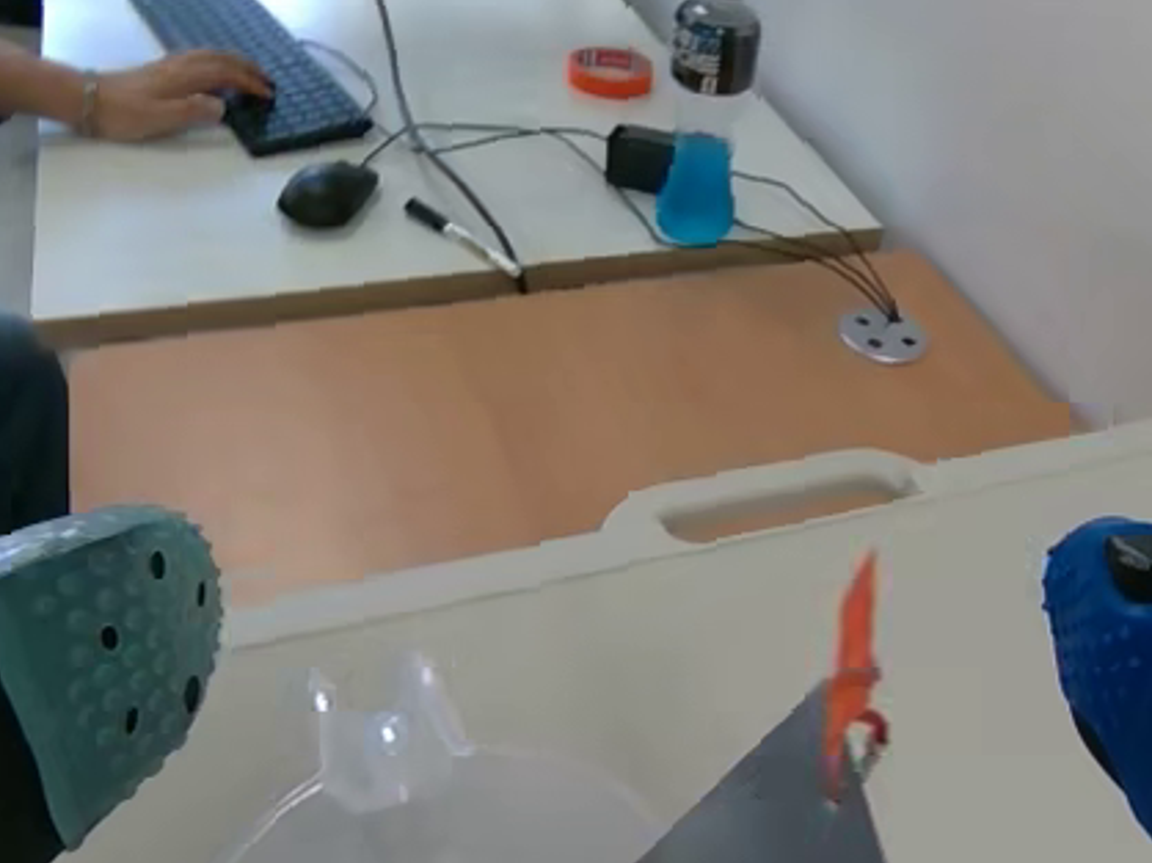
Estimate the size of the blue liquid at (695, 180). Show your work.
Real size ≈ 9.0 cm
Endpoints: (695, 133), (695, 244)
Apparent size = 244 - 133 = 111 px
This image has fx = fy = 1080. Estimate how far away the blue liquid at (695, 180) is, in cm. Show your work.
Depth = focal length · real size / apparent size = 1080 · 9.0 / 111 = 87.6 cm
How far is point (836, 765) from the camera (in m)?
0.179
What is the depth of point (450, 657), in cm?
33.5
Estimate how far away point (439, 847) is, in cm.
23.0
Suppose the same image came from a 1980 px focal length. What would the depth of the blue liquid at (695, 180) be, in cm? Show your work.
Depth = focal length · real size / apparent size = 1980 · 9.0 / 111 = 160.5 cm
